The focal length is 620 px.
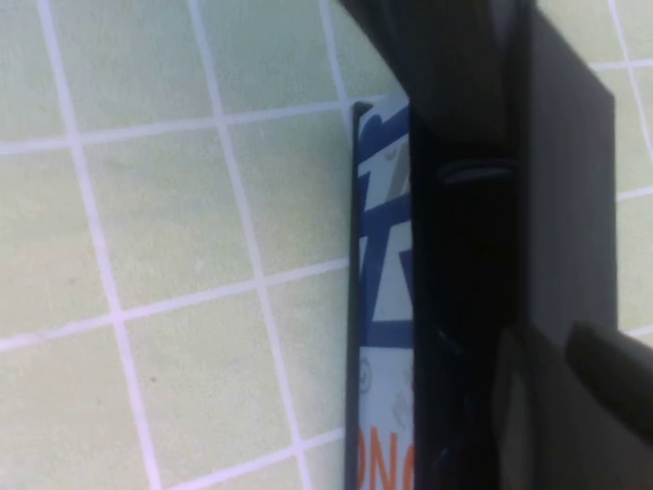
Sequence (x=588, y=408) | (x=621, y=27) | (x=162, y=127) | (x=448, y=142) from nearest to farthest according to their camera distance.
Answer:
(x=588, y=408)
(x=448, y=142)
(x=162, y=127)
(x=621, y=27)

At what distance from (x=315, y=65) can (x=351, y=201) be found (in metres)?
0.044

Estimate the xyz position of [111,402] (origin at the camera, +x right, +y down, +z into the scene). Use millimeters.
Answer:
(-56, 38, 164)

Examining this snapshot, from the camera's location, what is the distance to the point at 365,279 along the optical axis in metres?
0.182

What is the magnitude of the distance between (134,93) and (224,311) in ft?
0.216

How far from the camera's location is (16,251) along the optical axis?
16.0cm

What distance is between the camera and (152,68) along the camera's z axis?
176 millimetres

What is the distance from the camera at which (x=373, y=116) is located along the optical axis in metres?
0.183

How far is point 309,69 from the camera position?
192 mm

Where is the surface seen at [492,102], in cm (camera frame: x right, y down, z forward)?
(3.7, -3.4, 13.7)

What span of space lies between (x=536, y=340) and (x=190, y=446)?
0.103 meters

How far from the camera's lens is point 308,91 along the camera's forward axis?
19.1 centimetres

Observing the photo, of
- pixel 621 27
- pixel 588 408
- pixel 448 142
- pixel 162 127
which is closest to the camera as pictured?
pixel 588 408

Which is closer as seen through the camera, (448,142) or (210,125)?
(448,142)

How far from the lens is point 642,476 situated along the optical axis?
0.067 meters

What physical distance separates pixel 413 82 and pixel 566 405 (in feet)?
0.274

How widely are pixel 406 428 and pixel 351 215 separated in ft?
0.222

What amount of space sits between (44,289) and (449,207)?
107 mm

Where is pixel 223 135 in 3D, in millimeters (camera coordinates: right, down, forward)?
(-29, -36, 181)

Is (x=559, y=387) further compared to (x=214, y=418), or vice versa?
(x=214, y=418)

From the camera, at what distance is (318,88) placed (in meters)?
0.193

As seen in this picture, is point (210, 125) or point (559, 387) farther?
point (210, 125)

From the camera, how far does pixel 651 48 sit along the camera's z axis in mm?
256
